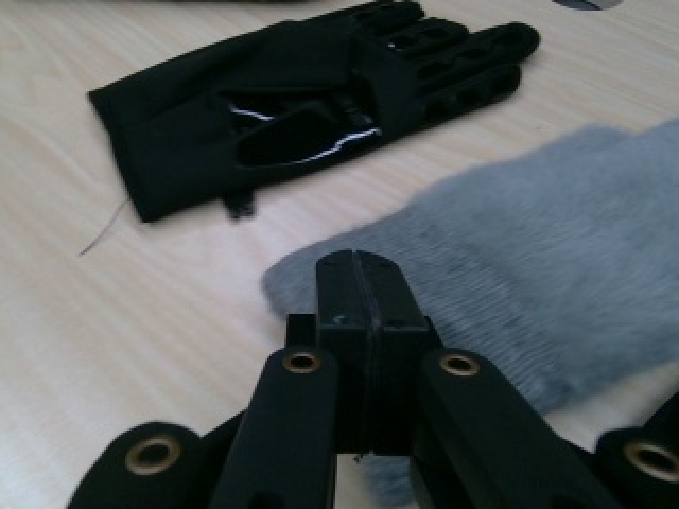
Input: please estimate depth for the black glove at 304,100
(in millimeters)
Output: 217 millimeters
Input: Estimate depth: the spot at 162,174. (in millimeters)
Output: 188 millimeters
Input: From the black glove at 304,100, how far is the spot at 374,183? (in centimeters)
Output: 5.4 centimeters
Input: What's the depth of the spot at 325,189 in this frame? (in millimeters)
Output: 201 millimeters
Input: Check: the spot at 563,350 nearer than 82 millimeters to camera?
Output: no
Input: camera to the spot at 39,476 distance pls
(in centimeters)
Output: 14.0 centimeters
